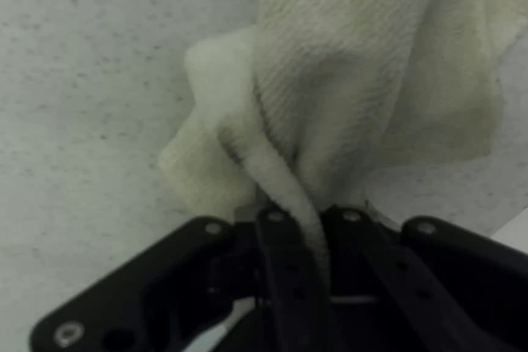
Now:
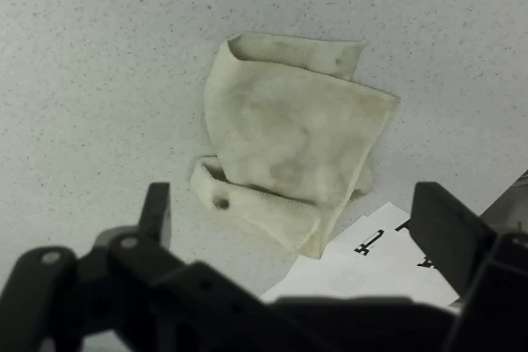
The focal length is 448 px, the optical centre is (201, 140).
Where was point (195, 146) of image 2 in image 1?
out of view
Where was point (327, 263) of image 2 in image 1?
hidden
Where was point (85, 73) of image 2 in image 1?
out of view
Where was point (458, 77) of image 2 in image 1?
out of view
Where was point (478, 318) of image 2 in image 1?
on the gripper
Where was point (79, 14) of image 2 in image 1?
out of view
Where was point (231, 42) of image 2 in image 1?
out of view
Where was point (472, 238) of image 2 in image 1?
on the gripper
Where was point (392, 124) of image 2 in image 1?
out of view
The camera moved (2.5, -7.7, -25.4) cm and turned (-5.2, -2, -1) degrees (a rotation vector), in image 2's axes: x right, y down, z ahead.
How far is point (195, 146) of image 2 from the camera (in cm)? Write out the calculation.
Match in image 1: out of view, so can't triangulate
Depth by eye ≈ 40.1 cm
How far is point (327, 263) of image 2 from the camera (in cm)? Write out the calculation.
Match in image 1: hidden, so can't triangulate
Depth by eye ≈ 51.1 cm
